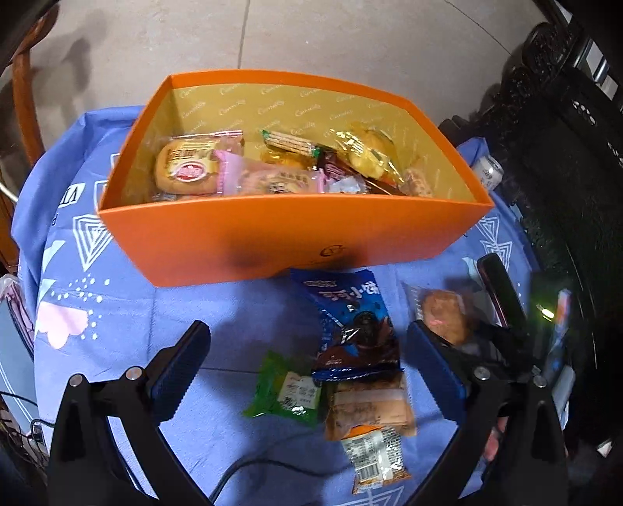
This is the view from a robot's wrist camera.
### I want to know how far the orange box at (295,237) is from the camera.
A) 24.7 cm
B) 11.0 cm
C) 16.5 cm
D) 7.3 cm
C)

### Out of pixel (467,263) and pixel (229,171), which one is the farther away?
A) pixel (229,171)
B) pixel (467,263)
B)

### 31 cm: is pixel (236,332) farther than that from the camera?
A) Yes
B) No
B)

### Which of pixel (284,319) and pixel (373,412) is at the greater distance from the camera?
A) pixel (284,319)
B) pixel (373,412)
A)

